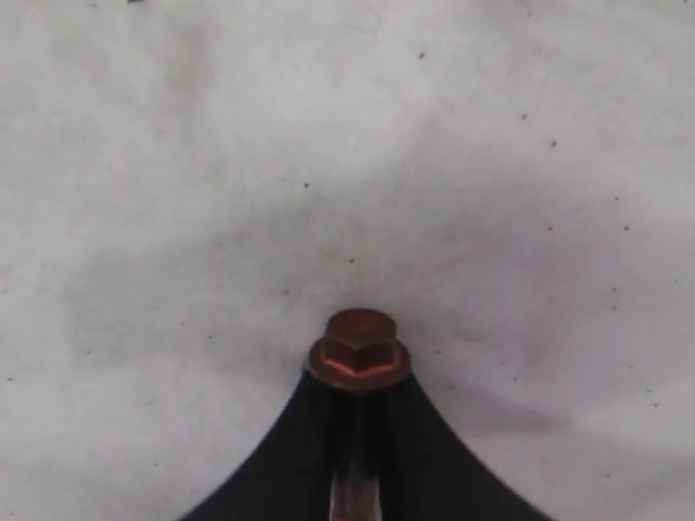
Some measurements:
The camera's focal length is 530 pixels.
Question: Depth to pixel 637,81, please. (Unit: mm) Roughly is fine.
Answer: 103

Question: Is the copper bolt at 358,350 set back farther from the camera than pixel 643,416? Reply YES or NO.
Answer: NO

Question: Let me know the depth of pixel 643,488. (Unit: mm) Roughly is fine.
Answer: 139

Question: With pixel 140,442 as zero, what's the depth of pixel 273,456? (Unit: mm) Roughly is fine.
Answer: -50

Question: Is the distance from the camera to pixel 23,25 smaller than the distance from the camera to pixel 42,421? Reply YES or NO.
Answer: YES

